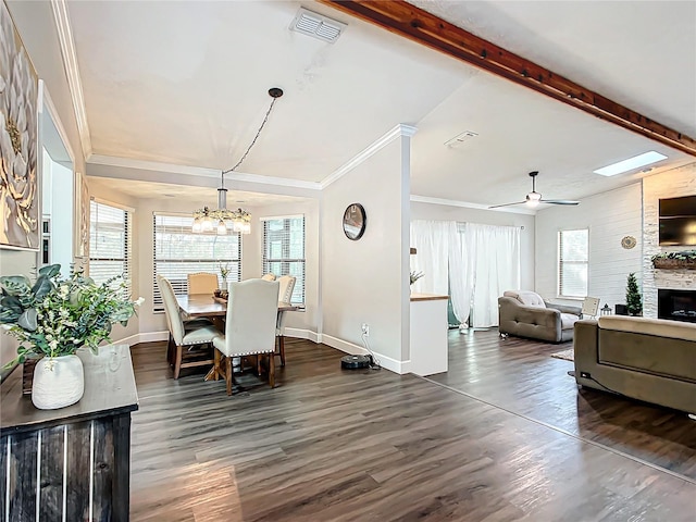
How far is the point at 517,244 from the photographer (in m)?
8.45

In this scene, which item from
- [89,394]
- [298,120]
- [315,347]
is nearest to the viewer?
[89,394]

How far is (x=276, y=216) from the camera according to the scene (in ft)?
21.3

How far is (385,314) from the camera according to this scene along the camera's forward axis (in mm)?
4363

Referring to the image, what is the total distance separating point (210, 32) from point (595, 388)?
4.73m

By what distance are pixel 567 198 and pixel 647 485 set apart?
22.7 feet

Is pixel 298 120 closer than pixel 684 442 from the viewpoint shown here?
No

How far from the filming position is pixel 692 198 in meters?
6.14

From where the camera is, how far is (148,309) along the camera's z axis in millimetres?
5871

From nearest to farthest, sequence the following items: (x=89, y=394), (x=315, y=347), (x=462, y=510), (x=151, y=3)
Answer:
(x=89, y=394)
(x=462, y=510)
(x=151, y=3)
(x=315, y=347)

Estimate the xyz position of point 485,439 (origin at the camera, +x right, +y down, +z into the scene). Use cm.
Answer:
(99, 129, 267)

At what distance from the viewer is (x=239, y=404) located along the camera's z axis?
130 inches

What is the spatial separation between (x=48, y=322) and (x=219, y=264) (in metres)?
5.42

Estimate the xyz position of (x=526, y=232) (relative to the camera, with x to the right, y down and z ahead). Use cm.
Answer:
(419, -68, 870)

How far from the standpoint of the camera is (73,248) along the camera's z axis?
301 centimetres

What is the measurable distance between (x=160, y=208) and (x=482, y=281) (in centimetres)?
632

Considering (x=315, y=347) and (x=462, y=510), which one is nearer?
(x=462, y=510)

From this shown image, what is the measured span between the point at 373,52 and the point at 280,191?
119 inches

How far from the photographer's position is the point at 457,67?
3.31 meters

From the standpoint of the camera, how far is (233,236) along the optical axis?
659cm

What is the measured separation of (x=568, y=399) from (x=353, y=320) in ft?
8.45

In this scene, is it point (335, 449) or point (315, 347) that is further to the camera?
point (315, 347)

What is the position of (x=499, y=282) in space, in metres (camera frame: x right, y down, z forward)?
(3.33, 0.47, 8.14)
